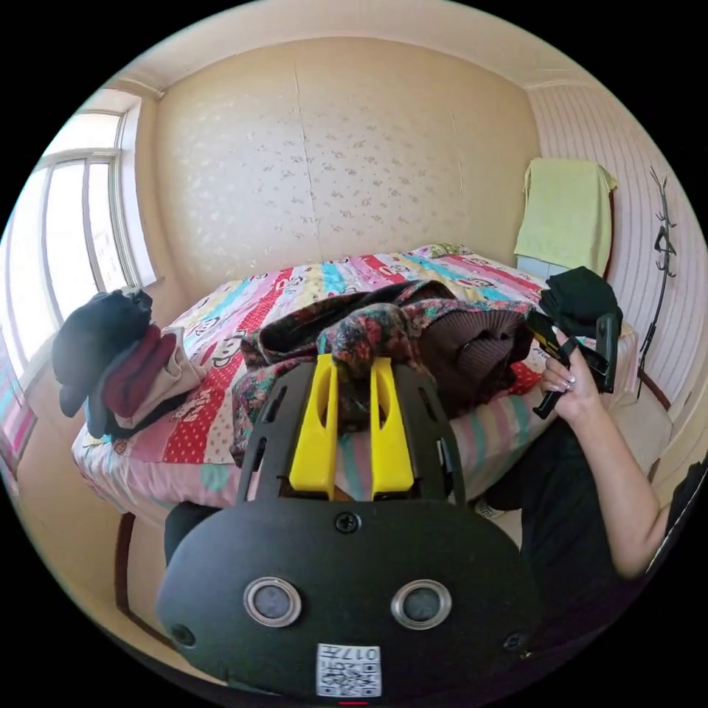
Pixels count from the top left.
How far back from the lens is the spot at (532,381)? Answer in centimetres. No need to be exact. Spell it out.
thirty-four centimetres
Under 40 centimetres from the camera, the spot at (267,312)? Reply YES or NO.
NO
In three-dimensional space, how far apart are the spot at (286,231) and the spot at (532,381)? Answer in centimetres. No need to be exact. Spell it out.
one hundred eighty-five centimetres
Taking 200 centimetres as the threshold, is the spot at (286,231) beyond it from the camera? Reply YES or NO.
NO
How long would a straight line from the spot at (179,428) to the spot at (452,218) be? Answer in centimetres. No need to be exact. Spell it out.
two hundred thirty-three centimetres
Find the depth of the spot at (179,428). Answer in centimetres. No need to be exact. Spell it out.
thirty-five centimetres
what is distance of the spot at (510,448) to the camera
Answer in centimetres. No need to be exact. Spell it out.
twenty-nine centimetres
